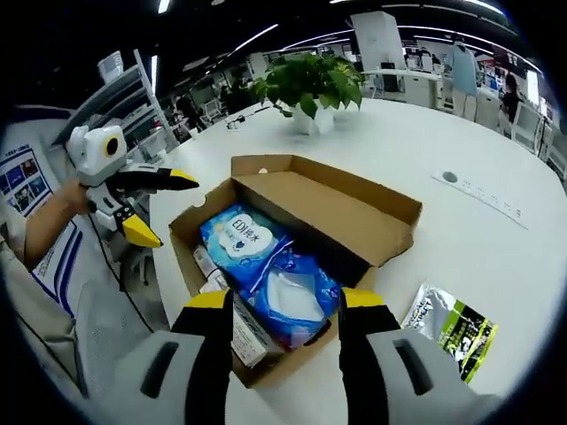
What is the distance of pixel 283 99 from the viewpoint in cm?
50.4

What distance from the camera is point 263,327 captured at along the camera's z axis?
0.20 meters

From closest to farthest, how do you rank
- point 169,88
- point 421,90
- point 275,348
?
1. point 275,348
2. point 421,90
3. point 169,88

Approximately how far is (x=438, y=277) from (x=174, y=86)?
6813 mm

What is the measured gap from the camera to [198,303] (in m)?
0.08

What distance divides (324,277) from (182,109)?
5770mm

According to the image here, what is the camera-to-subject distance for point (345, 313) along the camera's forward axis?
0.247 ft

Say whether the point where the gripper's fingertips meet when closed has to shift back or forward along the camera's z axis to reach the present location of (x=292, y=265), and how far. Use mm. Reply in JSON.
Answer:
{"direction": "forward", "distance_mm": 91}

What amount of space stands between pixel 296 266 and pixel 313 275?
0.083 feet

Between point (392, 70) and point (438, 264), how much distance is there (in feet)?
12.76

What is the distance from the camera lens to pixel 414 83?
177.3 centimetres

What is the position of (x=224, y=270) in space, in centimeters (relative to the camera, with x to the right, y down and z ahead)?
(-8.7, 8.9, 25.1)

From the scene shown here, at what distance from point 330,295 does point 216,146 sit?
874 millimetres

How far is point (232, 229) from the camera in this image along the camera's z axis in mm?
312

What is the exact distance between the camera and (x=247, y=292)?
8.47 inches

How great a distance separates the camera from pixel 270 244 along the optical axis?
26.3cm

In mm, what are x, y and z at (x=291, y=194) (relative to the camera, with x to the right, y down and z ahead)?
(10, -23, 286)

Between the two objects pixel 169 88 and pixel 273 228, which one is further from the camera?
pixel 169 88

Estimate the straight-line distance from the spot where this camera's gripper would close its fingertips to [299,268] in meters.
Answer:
0.09

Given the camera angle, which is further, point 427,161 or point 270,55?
point 270,55

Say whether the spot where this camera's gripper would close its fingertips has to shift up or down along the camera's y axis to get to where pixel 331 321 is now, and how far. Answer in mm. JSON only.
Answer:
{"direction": "down", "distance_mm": 36}

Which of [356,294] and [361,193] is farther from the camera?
[361,193]

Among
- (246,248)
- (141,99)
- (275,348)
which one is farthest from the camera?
(141,99)

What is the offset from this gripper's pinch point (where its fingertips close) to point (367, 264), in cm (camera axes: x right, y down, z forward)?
(6.3, -0.6, 2.3)

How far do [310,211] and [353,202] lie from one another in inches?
3.86

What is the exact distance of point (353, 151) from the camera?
1.499ft

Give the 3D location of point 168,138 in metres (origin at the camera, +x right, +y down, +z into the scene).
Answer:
(-1.344, -0.822, 1.762)
